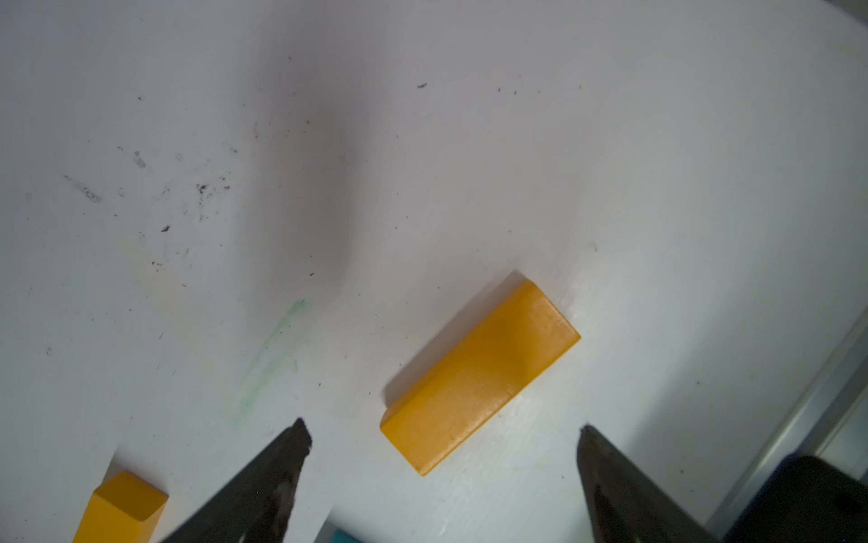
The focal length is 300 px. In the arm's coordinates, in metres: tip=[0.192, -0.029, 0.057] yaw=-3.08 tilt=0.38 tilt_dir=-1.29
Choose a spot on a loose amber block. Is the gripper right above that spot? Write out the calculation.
Loose amber block: at (478, 376)
Going straight down, the gripper lands at: (442, 381)
Error right in the picture ≈ 0.016 m
Error up in the picture ≈ 0.003 m
Picture right, in the arm's axes = (cos(yaw), sin(yaw)) = (cos(-3.08), sin(-3.08)) = (-0.998, -0.062)
Picture up, in the arm's axes = (-sin(yaw), cos(yaw)) = (0.062, -0.998)
Move = error right × picture right + error up × picture up = 0.016 × (-0.998, -0.062) + 0.003 × (0.062, -0.998) = (-0.016, -0.004) m
New position = tip + move = (0.192, -0.029) + (-0.016, -0.004) = (0.176, -0.033) m
Length of the move = √((-0.016)² + (-0.004)²) = 0.016 m
Lined up (within 0.02 m)? 0.016 < 0.02, so yes
